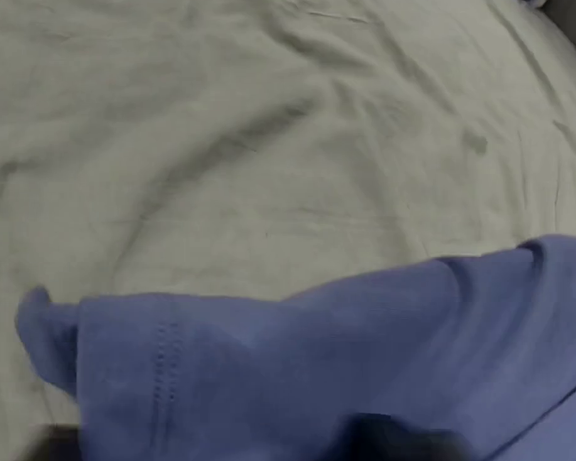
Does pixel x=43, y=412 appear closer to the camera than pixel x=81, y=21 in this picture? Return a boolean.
True
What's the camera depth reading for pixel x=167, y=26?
Roughly 17.6 cm.
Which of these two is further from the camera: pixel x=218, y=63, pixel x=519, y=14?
Pixel x=519, y=14.
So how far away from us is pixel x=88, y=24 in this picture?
Roughly 15.9 cm.
